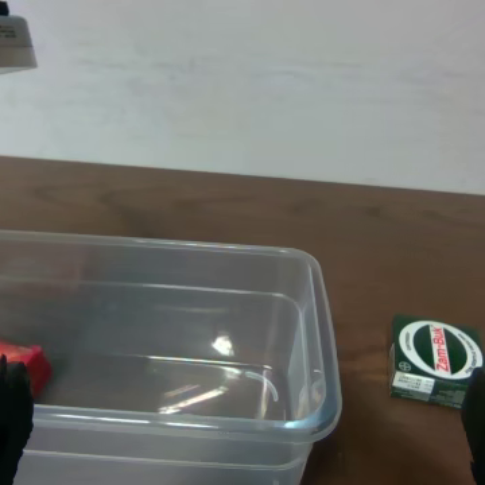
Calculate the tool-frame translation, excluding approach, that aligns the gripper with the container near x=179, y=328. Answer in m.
left: 0.047, down: 0.109
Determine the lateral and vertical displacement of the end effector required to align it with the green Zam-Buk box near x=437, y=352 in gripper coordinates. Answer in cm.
right: 13.1, down: 12.4
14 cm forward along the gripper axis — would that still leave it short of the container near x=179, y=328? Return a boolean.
True
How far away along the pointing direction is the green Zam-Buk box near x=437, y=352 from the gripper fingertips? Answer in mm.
171
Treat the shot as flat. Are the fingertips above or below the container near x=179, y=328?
Below
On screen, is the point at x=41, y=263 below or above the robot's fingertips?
Above
